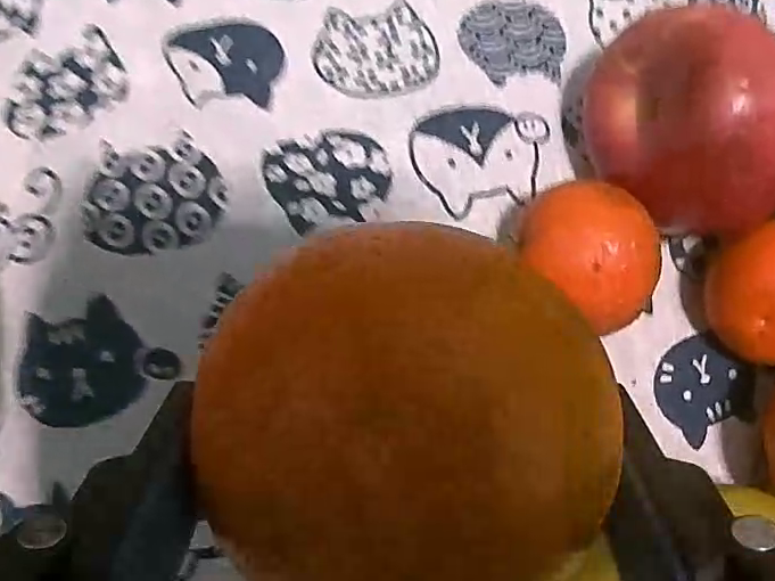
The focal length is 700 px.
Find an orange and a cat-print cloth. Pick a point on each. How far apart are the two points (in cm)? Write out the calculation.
Orange: pixel (591, 237), depth: about 17.6 cm
Cat-print cloth: pixel (186, 67), depth: about 21.0 cm
Gap in the image plane: about 12.7 cm
Depth gap = 21.0 - 17.6 = 3.4 cm
Straight-line distance = sqrt(gap in the image plane^2 + depth gap^2) = sqrt(12.7^2 + 3.4^2) = 13.1 cm
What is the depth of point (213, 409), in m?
0.089
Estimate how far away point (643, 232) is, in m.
0.180
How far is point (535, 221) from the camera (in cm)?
18.5
